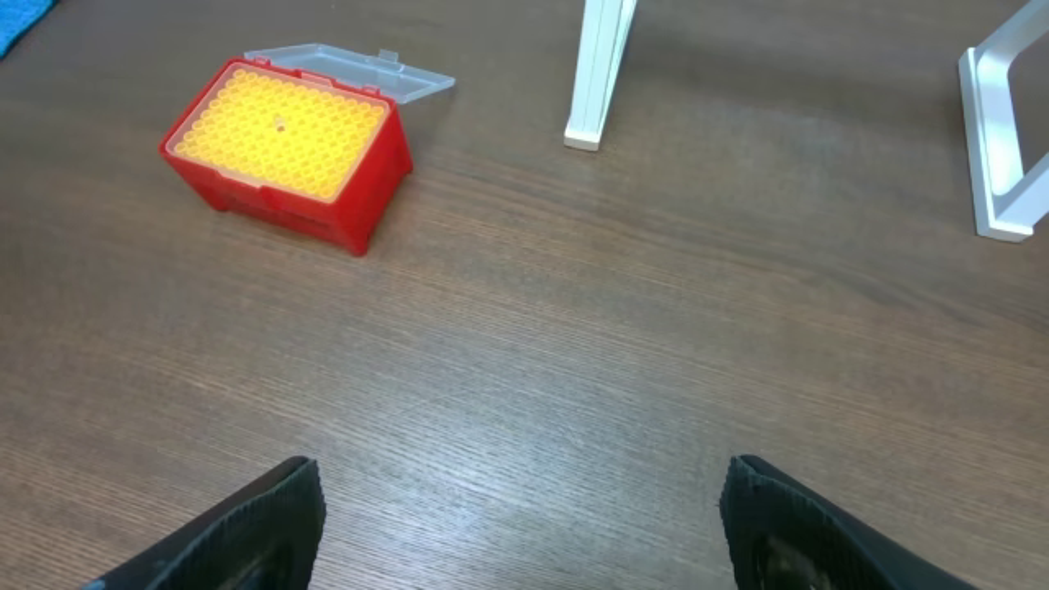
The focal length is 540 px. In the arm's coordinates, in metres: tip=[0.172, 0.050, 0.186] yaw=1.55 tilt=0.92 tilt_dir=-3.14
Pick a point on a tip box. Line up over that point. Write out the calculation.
Tip box: at (289, 148)
Where the gripper would land: (531, 524)
Gap right in the image ≈ -0.147 m
Gap up in the image ≈ 0.199 m
Image right, in the arm's axes = (cos(yaw), sin(yaw)) = (cos(1.55), sin(1.55)) = (0.021, 1.000)
Image up, in the arm's axes = (-sin(yaw), cos(yaw)) = (-1.000, 0.021)
Move = gap right · image right + gap up · image up = -0.147 · (0.021, 1.000) + 0.199 · (-1.000, 0.021) = (-0.202, -0.143) m
Target = tip + move = (0.172, 0.050) + (-0.202, -0.143) = (-0.030, -0.093) m
Length of the move = √((-0.202)² + (-0.143)²) = 0.247 m
Lined up before moving (within 0.02 m)? 0.247 ≥ 0.02, so no
